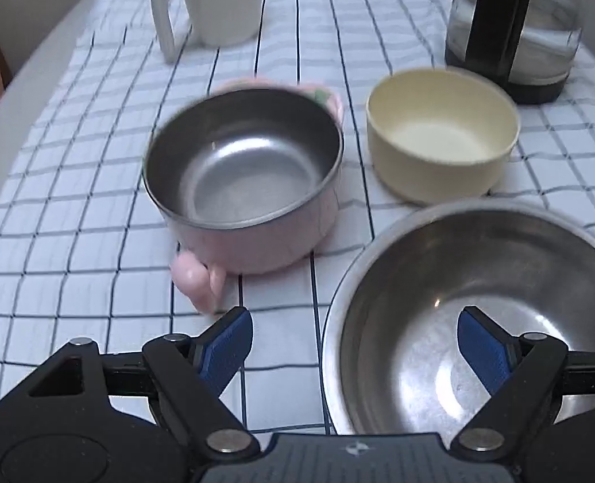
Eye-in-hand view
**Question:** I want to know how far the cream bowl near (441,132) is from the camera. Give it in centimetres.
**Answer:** The cream bowl near (441,132) sits 34.3 cm from the camera.

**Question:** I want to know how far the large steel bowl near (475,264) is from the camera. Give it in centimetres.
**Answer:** The large steel bowl near (475,264) sits 24.5 cm from the camera.

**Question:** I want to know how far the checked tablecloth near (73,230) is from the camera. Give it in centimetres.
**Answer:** The checked tablecloth near (73,230) sits 32.3 cm from the camera.

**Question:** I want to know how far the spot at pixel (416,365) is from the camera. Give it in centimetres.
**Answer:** The spot at pixel (416,365) sits 24.0 cm from the camera.

